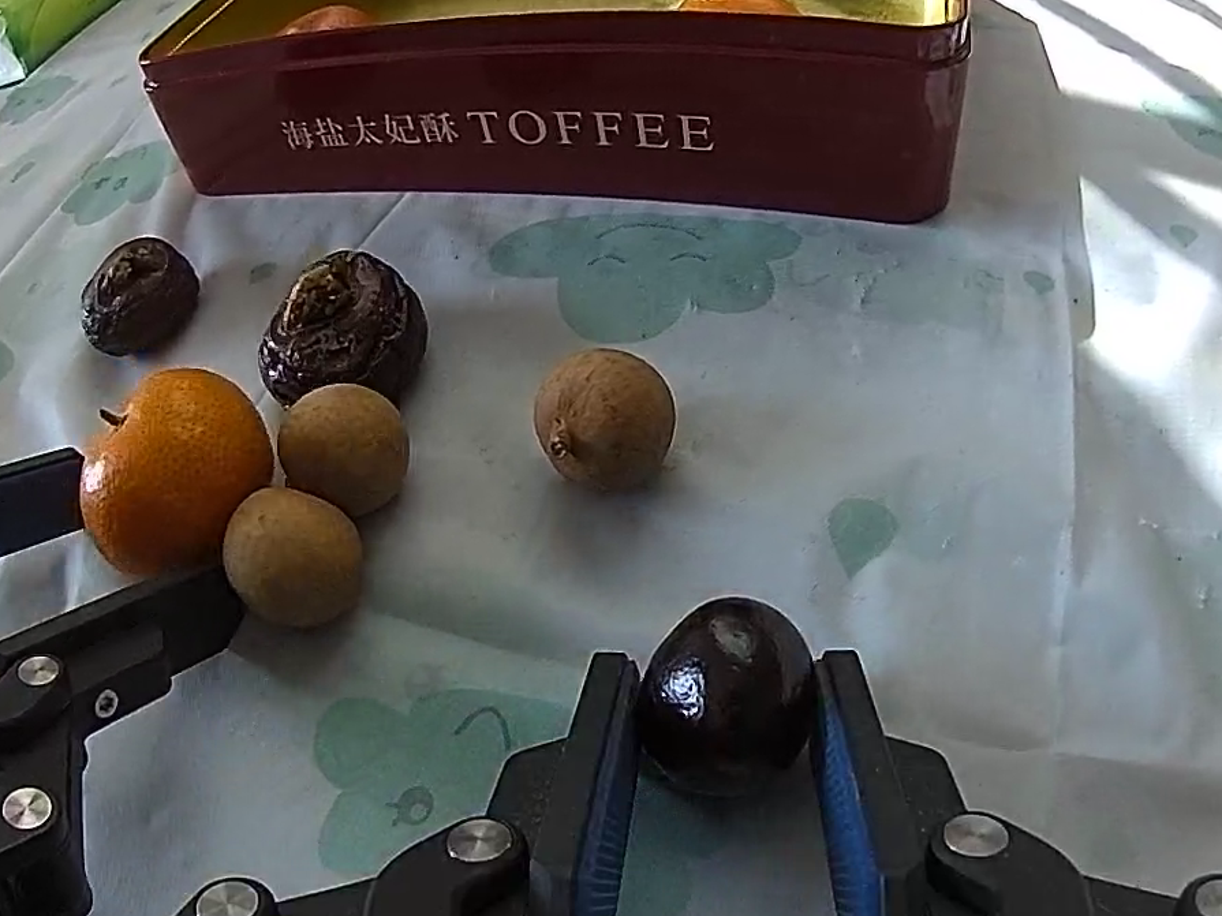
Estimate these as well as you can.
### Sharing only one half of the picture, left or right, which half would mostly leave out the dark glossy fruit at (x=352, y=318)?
right

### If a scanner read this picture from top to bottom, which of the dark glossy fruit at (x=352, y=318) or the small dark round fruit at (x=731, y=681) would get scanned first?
the dark glossy fruit

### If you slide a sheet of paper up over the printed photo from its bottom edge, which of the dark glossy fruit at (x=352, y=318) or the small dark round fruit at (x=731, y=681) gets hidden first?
the small dark round fruit

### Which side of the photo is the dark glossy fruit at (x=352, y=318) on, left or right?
left

